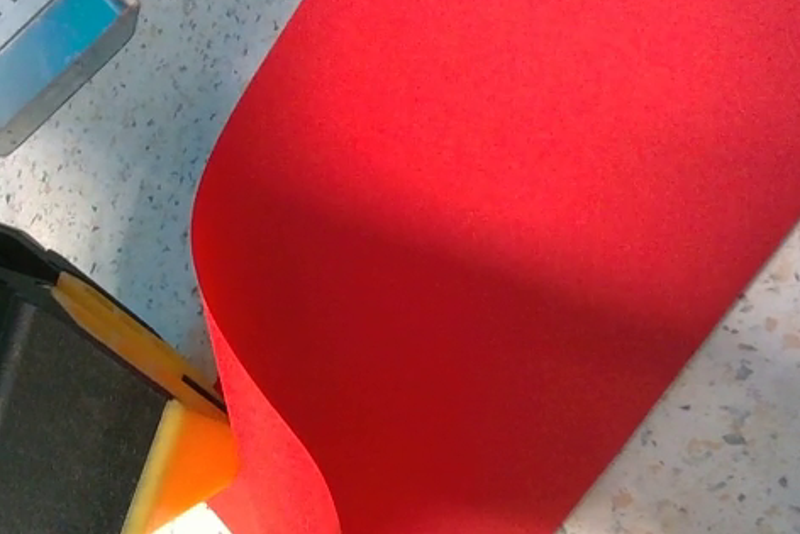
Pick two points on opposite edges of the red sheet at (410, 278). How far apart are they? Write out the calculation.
Real size: about 12.5 cm
Opposite edges: (200, 278), (750, 278)
Size in the image = 750 - 200 = 550 px
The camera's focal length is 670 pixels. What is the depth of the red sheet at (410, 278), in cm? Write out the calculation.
Depth = focal length * real size / size in the image = 670 * 12.5 / 550 = 15.2 cm
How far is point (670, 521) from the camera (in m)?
0.120
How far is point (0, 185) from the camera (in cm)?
27.8
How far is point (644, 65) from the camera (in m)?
0.126
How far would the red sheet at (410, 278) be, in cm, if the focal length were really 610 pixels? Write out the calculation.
Depth = focal length * real size / size in the image = 610 * 12.5 / 550 = 13.9 cm
